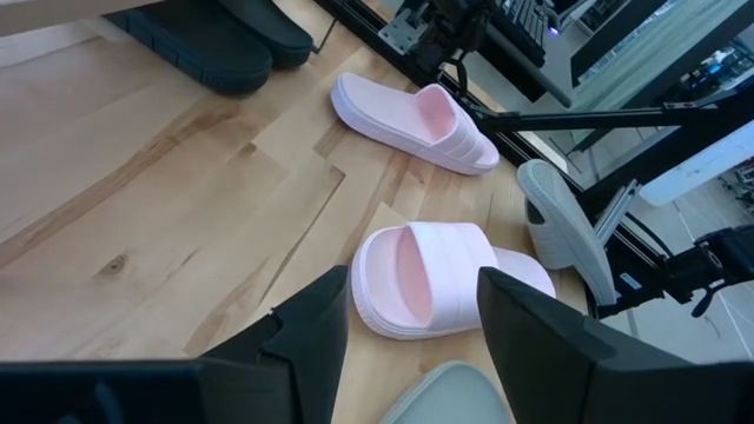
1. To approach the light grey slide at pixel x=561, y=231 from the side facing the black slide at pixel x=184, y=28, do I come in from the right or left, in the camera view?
left
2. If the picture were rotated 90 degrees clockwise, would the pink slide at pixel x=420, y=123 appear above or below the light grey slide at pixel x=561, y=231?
above
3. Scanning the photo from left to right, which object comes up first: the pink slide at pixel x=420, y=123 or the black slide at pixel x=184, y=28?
the black slide
